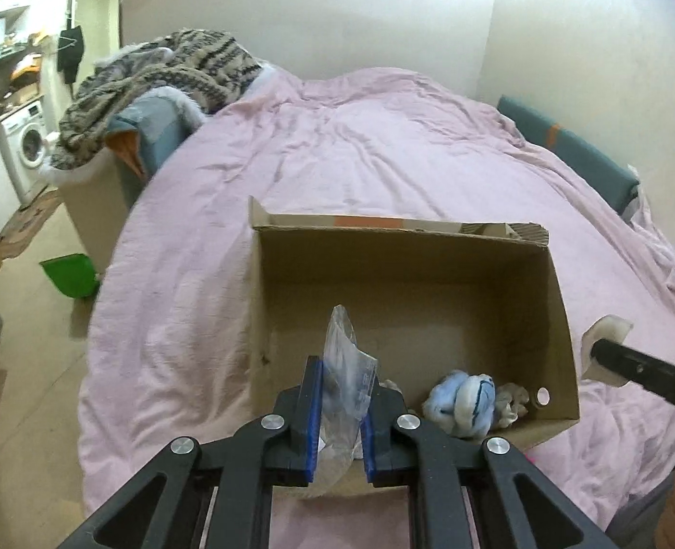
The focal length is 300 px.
<question>Tell me the distance from the viewpoint to the point at (337,108).
(A) 1952 mm (B) 604 mm (C) 1086 mm (D) 336 mm</question>
<answer>(C)</answer>
<question>Depth to the point at (441,244), please.
(A) 57 mm (B) 118 mm (C) 242 mm</question>
<answer>(C)</answer>
<question>how far the point at (205,236) from the point at (429,239)
(A) 208 mm (B) 316 mm</question>
<answer>(B)</answer>
<question>How far from the camera would you say the point at (205,236) is?
(A) 752 mm (B) 401 mm</question>
<answer>(B)</answer>
